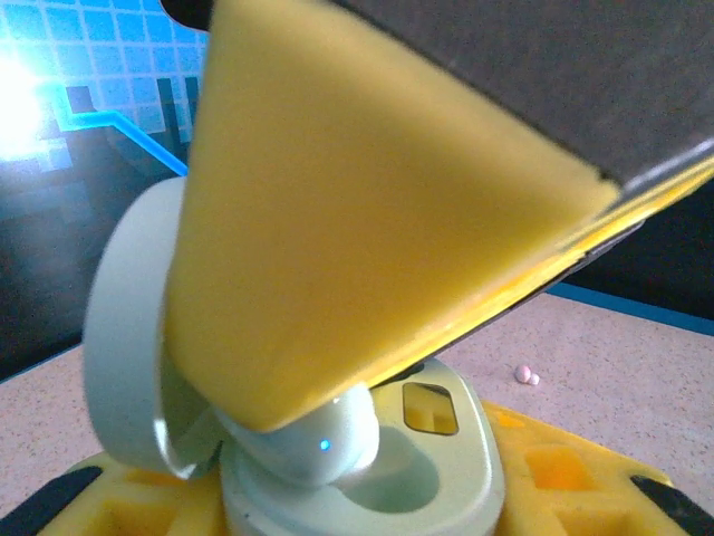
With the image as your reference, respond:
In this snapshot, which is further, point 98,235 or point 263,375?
point 98,235

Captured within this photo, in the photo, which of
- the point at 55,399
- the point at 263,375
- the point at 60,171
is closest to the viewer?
the point at 263,375

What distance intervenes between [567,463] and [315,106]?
2.46 inches

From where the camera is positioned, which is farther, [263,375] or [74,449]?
[74,449]

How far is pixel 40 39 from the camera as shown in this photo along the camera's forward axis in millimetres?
452

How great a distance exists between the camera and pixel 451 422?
0.066 m

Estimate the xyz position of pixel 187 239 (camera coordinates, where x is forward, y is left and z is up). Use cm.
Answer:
(3.8, 1.5, 0.2)

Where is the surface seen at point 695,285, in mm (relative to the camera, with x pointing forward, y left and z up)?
(592, -467, -25)

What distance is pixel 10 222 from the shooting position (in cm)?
46.8

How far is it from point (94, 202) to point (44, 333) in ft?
0.559

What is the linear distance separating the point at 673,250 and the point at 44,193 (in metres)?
0.802

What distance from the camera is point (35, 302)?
0.508 metres

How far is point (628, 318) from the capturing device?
58.5cm

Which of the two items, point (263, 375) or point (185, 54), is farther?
point (185, 54)

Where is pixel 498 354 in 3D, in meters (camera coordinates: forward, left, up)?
(0.517, -0.168, -0.104)

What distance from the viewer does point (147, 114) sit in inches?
22.24

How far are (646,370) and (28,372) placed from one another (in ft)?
2.307

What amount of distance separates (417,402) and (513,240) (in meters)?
0.049

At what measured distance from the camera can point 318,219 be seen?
0.033 m

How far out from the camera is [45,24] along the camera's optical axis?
45.2 centimetres

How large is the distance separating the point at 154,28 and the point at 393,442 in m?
0.640

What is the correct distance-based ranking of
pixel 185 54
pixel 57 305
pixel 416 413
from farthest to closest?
pixel 185 54, pixel 57 305, pixel 416 413

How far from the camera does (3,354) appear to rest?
494 millimetres
